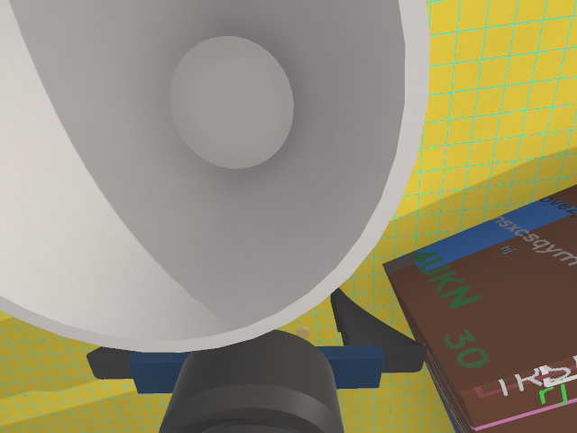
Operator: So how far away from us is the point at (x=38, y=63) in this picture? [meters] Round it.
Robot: Around 0.06 m.
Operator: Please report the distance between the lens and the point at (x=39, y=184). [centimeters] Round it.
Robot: About 6 cm from the camera.
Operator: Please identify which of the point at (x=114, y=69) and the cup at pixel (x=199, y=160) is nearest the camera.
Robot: the point at (x=114, y=69)
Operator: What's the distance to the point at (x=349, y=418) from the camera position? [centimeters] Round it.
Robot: Roughly 20 cm from the viewpoint.
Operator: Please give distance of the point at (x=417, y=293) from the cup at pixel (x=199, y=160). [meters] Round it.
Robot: They're about 0.11 m apart.
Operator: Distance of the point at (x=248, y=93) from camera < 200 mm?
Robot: yes
